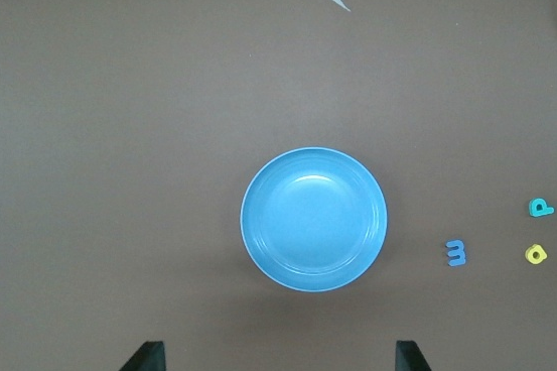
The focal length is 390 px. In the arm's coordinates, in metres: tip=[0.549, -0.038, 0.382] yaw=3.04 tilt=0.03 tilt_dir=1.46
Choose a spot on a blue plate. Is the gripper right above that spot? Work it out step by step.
Blue plate: pixel (314, 219)
Spot straight below the gripper: (299, 213)
Gap right in the picture ≈ 0.021 m
Gap up in the picture ≈ -0.009 m
Picture right, in the arm's axes = (cos(yaw), sin(yaw)) = (cos(3.04), sin(3.04)) = (-0.995, 0.101)
Picture up, in the arm's axes = (-sin(yaw), cos(yaw)) = (-0.101, -0.995)
Move = gap right × picture right + gap up × picture up = 0.021 × (-0.995, 0.101) + (-0.009) × (-0.101, -0.995) = (-0.020, 0.011) m
New position = tip + move = (0.549, -0.038) + (-0.020, 0.011) = (0.529, -0.027) m
Distance to move = √((-0.020)² + 0.011²) = 0.023 m
Lined up (within 0.02 m)? 0.023 ≥ 0.02, so no
